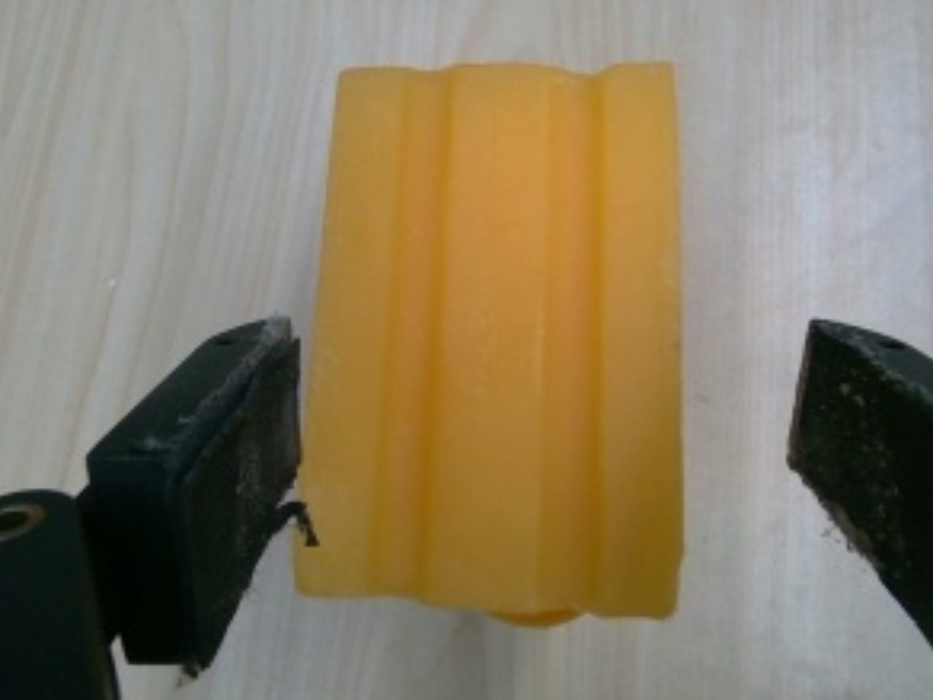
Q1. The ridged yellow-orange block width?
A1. 0.069 m

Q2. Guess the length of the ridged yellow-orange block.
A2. 0.105 m

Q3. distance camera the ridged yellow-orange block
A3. 0.126 m

